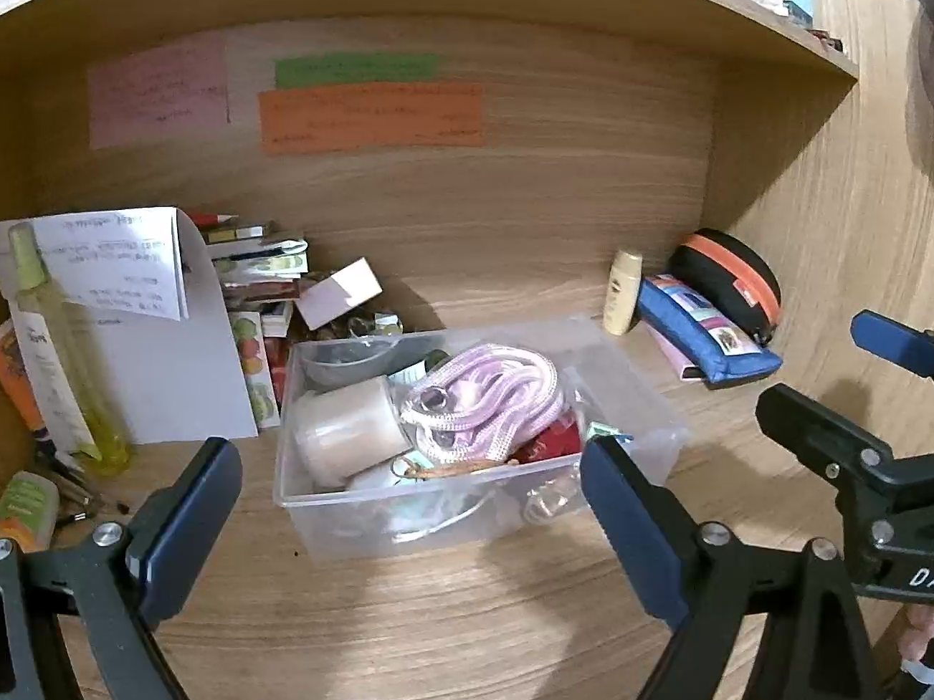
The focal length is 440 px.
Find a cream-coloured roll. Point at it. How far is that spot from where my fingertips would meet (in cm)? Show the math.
Where the fingertips would meet: at (411, 434), depth ≈ 13.1 cm
Cream-coloured roll: at (340, 429), depth ≈ 26.2 cm
Ahead = object depth − fingertip depth = 26.2 − 13.1 = 13.1 cm
Right of the fingertips ≈ -4.4 cm
Down from the fingertips ≈ 3.3 cm
Total distance = √(ahead² + right² + down²) = √(13.1² + (-4.4)² + 3.3²) = 14.2 cm
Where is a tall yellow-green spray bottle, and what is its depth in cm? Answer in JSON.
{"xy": [60, 372], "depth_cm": 24.9}
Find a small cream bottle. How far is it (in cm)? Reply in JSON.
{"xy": [619, 293], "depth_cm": 46.7}
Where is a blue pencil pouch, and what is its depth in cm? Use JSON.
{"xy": [709, 332], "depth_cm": 37.2}
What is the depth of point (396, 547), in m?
0.253
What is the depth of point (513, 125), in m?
0.401
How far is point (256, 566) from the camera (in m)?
0.245
